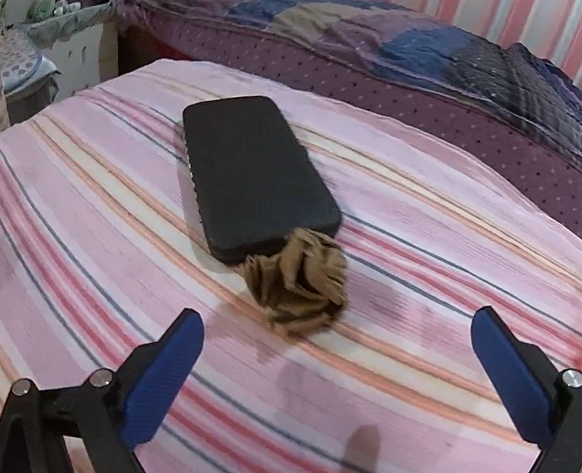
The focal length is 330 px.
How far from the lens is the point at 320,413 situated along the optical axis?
0.129m

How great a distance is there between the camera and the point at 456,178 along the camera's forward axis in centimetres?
23.9

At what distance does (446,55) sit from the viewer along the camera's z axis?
0.640 m

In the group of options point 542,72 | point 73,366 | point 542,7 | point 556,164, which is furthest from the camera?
point 542,7

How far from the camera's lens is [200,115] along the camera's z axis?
0.799 feet

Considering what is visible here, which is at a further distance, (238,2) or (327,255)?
(238,2)

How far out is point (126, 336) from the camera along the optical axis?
139 mm

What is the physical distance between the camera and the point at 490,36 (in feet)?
5.838

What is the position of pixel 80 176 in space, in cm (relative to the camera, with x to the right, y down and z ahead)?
(-15.3, -3.9, 20.0)

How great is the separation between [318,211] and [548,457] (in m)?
0.169

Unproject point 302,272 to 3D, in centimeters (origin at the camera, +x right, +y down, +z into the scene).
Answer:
(0.5, 1.5, 14.2)

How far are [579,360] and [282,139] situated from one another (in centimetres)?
26.4

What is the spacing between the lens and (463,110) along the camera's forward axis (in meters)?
0.584

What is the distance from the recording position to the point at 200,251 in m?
0.180

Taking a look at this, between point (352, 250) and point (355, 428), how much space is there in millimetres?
102

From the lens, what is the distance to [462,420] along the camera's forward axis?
0.417 feet

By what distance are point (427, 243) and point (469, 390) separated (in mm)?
97

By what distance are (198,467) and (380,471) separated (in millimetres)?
75

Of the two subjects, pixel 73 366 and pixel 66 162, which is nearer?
pixel 73 366

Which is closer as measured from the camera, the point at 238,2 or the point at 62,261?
the point at 62,261

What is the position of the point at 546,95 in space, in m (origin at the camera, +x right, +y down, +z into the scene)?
(0.684, -0.379, 0.634)

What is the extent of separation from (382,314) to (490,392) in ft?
0.248

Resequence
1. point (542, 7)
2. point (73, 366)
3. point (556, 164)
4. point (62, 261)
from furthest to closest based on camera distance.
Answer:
point (542, 7) > point (556, 164) > point (62, 261) > point (73, 366)
